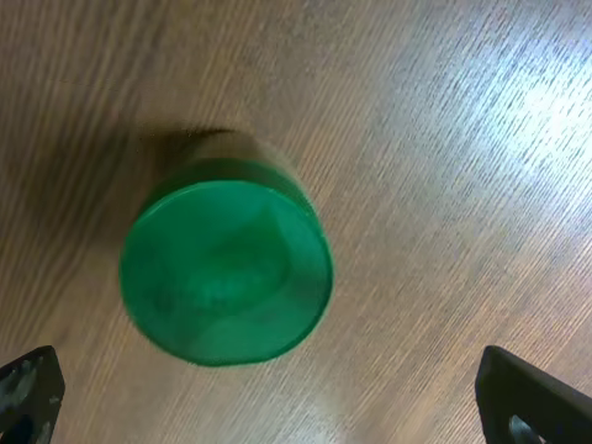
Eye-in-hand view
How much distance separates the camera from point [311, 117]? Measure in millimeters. about 189 millimetres
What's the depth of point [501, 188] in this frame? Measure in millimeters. about 216 millimetres
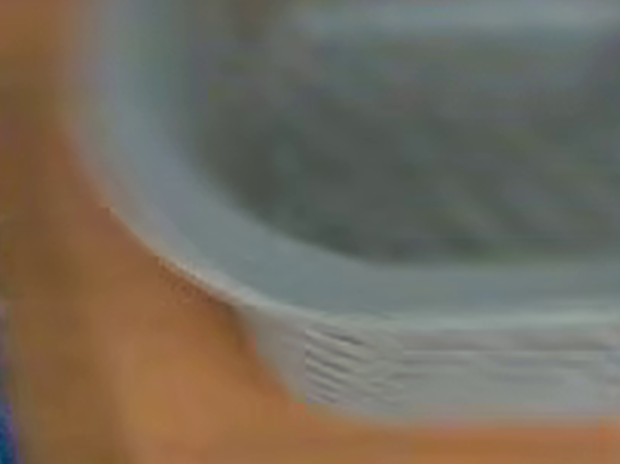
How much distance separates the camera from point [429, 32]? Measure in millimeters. about 544 millimetres
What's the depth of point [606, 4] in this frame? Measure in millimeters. about 550 millimetres
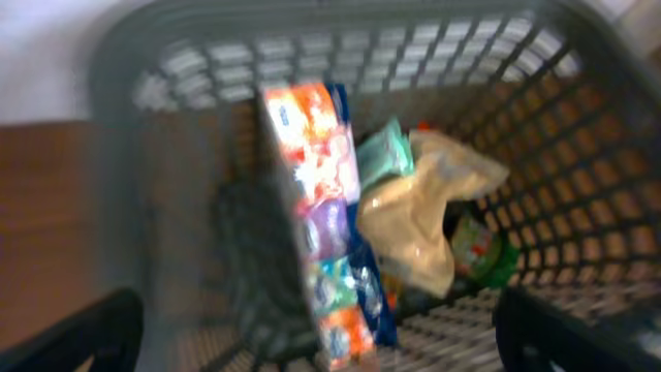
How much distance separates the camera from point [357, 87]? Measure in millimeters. about 351 millimetres
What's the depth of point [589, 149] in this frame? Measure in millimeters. about 327 millimetres
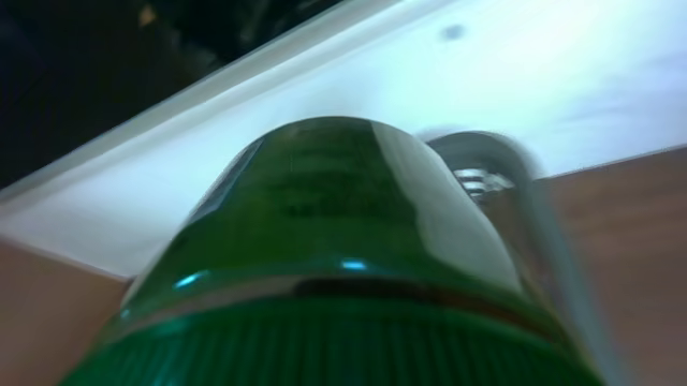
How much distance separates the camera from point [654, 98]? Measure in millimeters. about 428 millimetres
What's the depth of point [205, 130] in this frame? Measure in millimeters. about 515 millimetres
